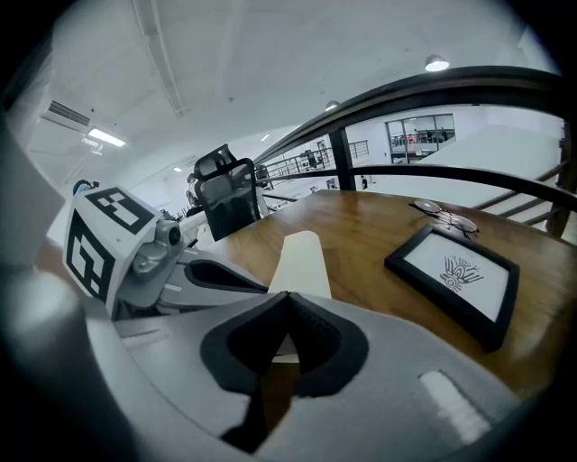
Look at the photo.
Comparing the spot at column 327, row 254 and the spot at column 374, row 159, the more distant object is the spot at column 374, row 159.
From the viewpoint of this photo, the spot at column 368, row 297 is 0.13 m away.
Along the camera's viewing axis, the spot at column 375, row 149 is 5.36 m out.
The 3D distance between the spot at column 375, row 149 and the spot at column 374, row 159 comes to 0.49 m.
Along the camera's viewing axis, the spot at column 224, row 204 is 0.89 m out.
